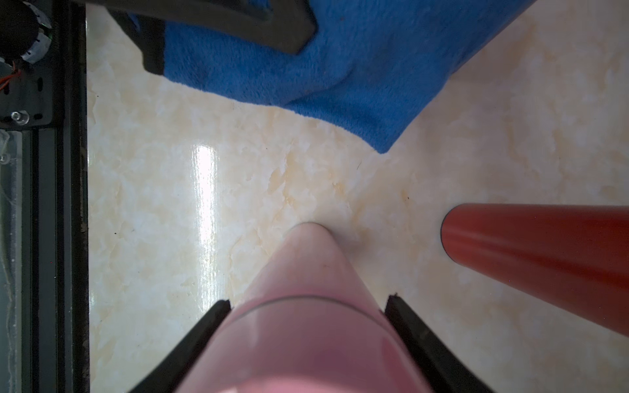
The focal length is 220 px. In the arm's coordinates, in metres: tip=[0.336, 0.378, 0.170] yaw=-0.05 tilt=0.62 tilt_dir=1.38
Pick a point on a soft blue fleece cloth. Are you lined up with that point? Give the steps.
Soft blue fleece cloth: pixel (383, 53)
Where the gripper would land if lowered vertically: (293, 260)
Gap right in the picture ~ 0.031 m
Gap up in the picture ~ 0.107 m
Picture right, in the arm's axes = (cos(yaw), sin(yaw)) = (cos(-0.05), sin(-0.05)) = (0.999, -0.050)
Picture up, in the arm's axes = (-sin(yaw), cos(yaw)) = (0.050, 0.999)
Move = gap right * picture right + gap up * picture up = 0.031 * (0.999, -0.050) + 0.107 * (0.050, 0.999) = (0.036, 0.105) m
New position = tip + move = (0.336, 0.378) + (0.036, 0.105) = (0.372, 0.483) m
Length of the move = sqrt(0.036**2 + 0.105**2) = 0.111 m
Lined up (within 0.02 m)? 0.111 >= 0.02, so no
